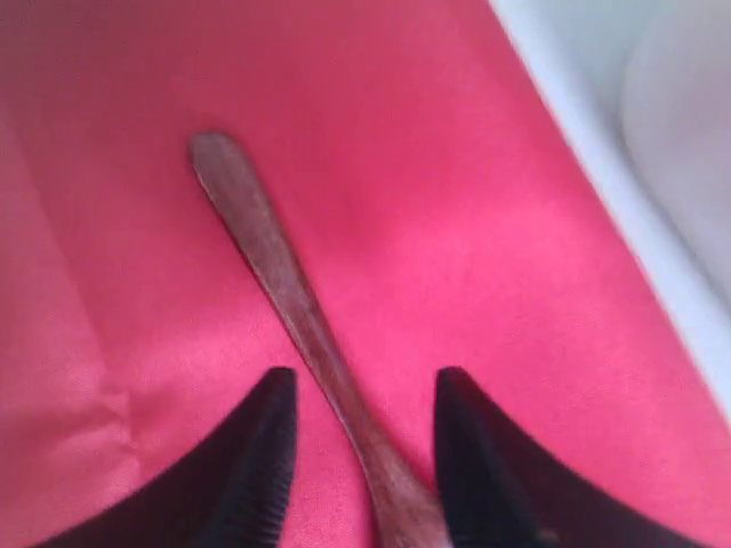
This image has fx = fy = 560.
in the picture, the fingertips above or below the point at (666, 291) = below
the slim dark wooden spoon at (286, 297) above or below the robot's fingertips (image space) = above
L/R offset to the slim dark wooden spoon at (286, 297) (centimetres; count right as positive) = -2.0
